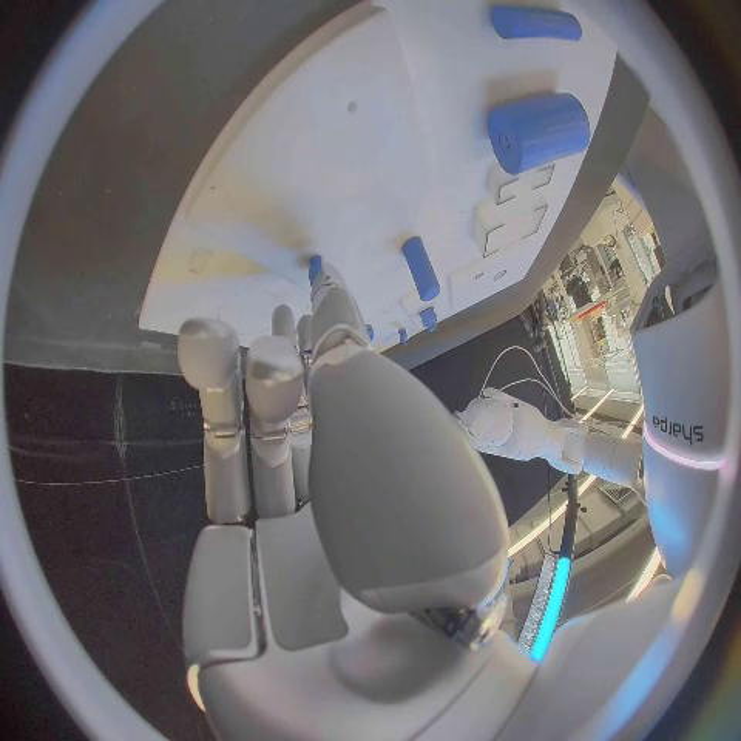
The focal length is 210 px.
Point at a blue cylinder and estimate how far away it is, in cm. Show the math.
Position in the image: (416, 253)
Endpoints: (410, 240), (432, 299)
Apparent size = √((432 − 410)² + (299 − 240)²) = 63 px
Real size ≈ 4.2 cm
Distance = focal length × real size ÷ apparent size = 210 × 4.2 ÷ 63 = 14.0 cm
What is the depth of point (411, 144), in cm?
8.6
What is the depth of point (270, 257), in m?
0.125
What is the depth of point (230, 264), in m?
0.122
